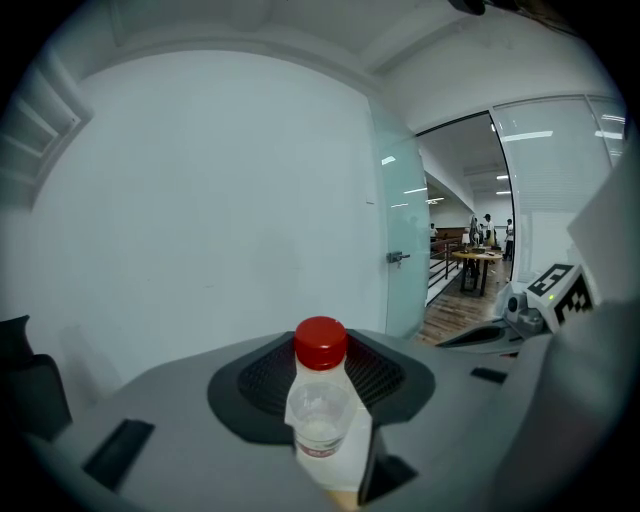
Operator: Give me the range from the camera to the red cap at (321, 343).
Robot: 0.084 meters
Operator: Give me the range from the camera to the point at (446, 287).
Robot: 2.564 meters
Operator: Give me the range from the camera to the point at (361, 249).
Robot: 1.027 meters
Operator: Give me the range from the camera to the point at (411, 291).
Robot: 1.288 meters
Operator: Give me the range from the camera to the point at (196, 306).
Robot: 0.553 meters
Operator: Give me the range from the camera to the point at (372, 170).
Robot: 1.024 meters
